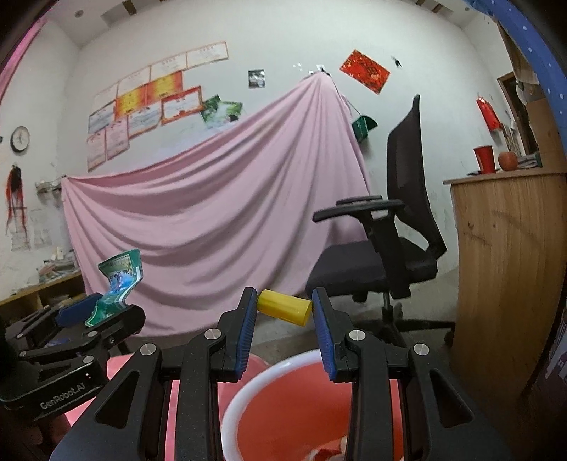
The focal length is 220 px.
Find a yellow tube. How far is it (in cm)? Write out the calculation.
Position in the image: (284, 311)
Edge pixels: (281, 320), (287, 295)
Span in pixels = sqrt((287 - 281)^2 + (320 - 295)^2) = 26 px
Physical span: about 1.4 cm
Distance = focal length * physical span / span in pixels = 220 * 1.4 / 26 = 11.8 cm
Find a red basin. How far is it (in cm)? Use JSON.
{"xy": [284, 397], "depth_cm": 29.0}
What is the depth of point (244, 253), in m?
1.076
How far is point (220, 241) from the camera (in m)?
1.057
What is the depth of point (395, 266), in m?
0.481
